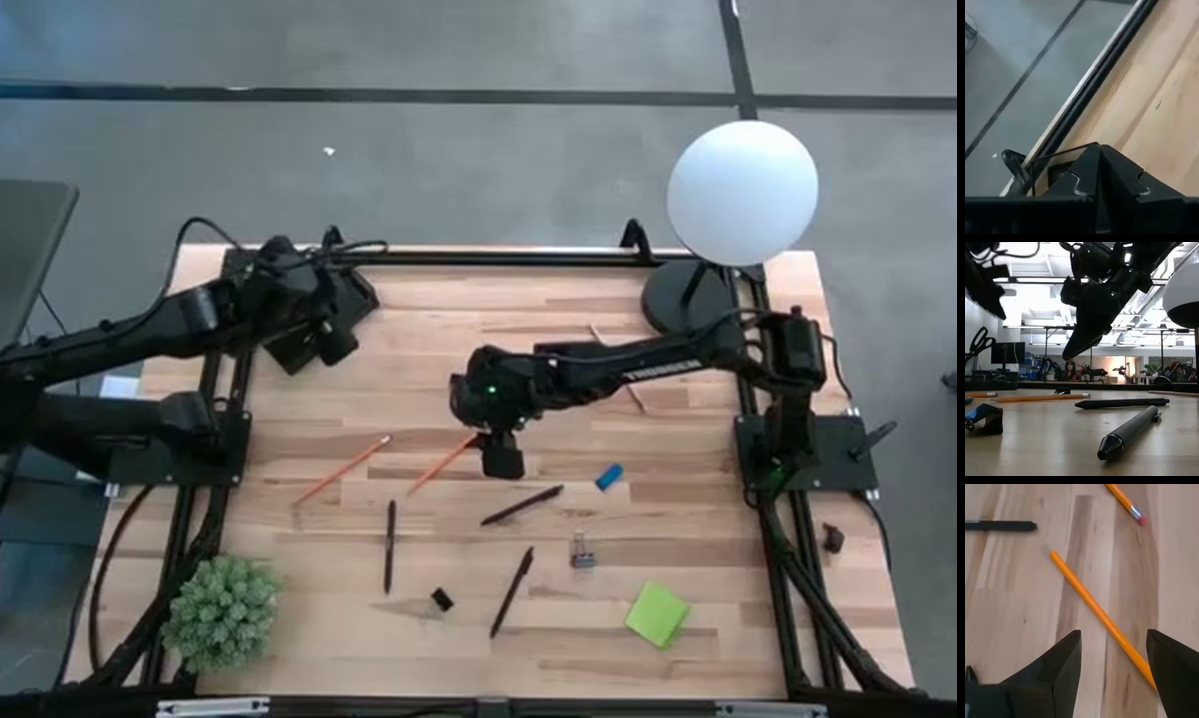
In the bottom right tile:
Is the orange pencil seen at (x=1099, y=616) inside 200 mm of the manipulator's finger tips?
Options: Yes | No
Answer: Yes
